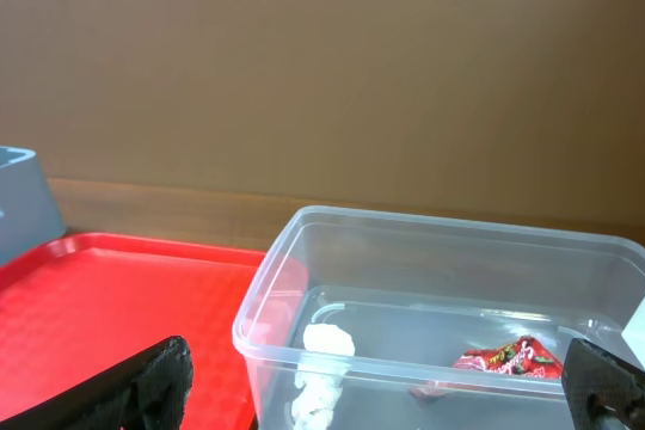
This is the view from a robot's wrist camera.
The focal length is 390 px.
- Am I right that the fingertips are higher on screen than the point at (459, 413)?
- yes
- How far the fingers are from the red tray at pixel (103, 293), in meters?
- 0.390 m
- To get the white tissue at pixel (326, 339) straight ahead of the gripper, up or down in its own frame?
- down
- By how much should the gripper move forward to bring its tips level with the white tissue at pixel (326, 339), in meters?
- 0.157 m
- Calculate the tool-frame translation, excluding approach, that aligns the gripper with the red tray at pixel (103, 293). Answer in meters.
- 0.269 m left, then 0.155 m down
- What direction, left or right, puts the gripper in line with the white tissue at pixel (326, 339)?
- left
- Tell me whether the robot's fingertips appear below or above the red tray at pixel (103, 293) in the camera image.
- below
